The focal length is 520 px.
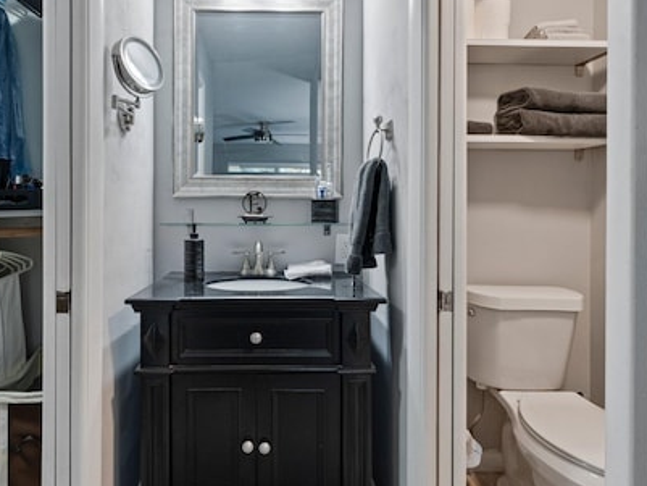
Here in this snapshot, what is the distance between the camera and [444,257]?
4.75 ft

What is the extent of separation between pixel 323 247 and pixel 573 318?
104 centimetres

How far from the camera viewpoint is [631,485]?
0.66 metres

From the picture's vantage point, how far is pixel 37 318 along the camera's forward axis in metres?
1.93

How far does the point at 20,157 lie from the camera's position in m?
1.88

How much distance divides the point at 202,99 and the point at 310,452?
1.55 metres

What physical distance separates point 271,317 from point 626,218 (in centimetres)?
121

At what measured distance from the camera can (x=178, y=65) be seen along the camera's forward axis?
2.27 m

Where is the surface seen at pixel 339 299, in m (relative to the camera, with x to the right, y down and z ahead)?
(0.05, 0.19, 1.73)

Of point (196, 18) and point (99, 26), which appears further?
point (196, 18)

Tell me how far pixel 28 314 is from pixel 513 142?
2.03m

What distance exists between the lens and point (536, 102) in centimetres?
214

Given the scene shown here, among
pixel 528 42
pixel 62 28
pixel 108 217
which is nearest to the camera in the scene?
pixel 62 28

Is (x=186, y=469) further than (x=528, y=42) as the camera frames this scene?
No

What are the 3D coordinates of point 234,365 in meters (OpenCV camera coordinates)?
(-0.30, 0.40, 1.69)

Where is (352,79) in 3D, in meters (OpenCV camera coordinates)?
(0.12, -0.74, 2.39)

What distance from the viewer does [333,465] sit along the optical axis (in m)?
1.73

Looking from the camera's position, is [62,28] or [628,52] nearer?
[628,52]

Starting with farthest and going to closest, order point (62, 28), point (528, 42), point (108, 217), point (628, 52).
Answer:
point (528, 42) → point (108, 217) → point (62, 28) → point (628, 52)

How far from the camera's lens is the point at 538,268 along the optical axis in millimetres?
2412

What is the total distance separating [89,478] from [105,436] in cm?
20

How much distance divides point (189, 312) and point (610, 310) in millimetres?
1261

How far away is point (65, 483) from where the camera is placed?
126cm
